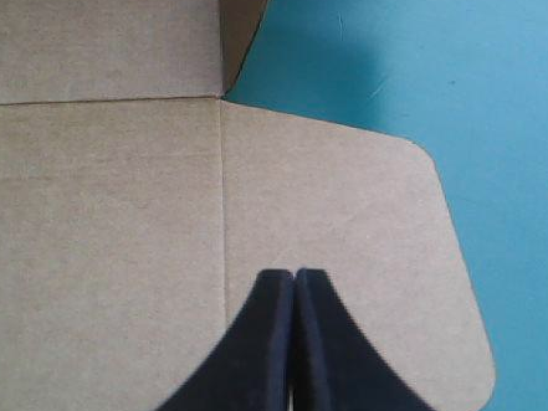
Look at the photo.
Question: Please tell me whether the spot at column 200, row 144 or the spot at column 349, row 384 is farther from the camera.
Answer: spot at column 200, row 144

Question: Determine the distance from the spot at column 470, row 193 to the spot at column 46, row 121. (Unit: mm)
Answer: 198

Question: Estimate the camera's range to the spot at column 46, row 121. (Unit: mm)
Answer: 287

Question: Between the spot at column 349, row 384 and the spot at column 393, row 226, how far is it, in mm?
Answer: 187

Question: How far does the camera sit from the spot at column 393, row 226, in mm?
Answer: 264

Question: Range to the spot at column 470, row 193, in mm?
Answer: 277

